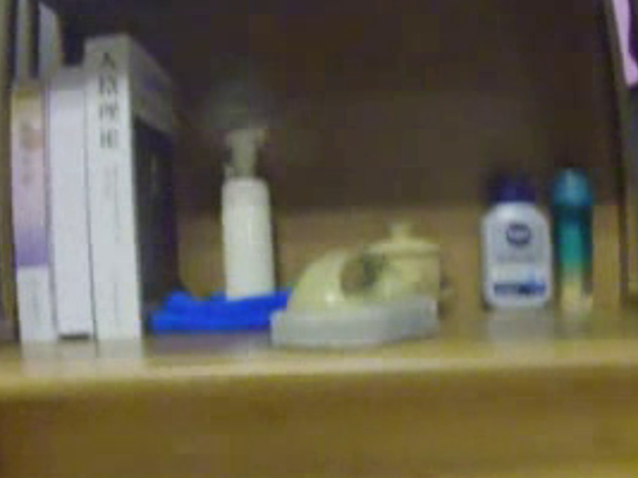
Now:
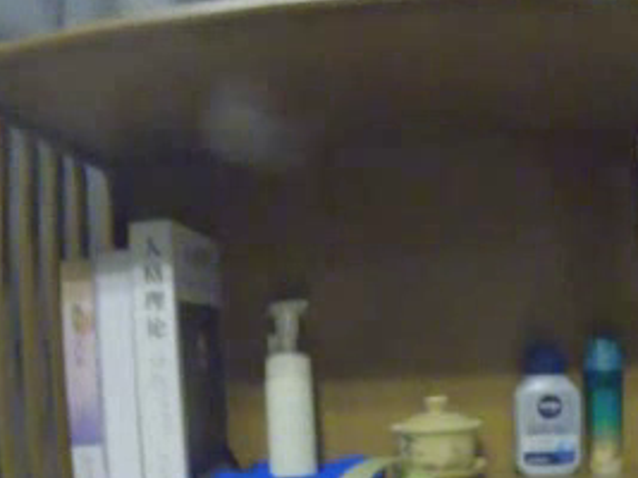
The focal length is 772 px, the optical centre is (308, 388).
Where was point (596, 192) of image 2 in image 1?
[561, 40]
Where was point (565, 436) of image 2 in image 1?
[534, 267]
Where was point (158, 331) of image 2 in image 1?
[112, 143]
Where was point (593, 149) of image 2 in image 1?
out of view
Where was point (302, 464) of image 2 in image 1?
[260, 286]
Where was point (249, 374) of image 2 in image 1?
[204, 203]
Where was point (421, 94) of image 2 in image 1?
out of view
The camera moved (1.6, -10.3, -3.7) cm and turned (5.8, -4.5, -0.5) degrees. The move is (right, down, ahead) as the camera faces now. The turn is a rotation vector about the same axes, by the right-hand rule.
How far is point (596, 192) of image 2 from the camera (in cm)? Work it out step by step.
Same point in image 1: (561, 40)
Lens distortion: too large to triangulate
Depth by eye ≈ 70.4 cm
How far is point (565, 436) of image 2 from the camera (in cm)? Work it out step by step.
Same point in image 1: (534, 267)
Lens distortion: too large to triangulate
Depth by eye ≈ 68.9 cm
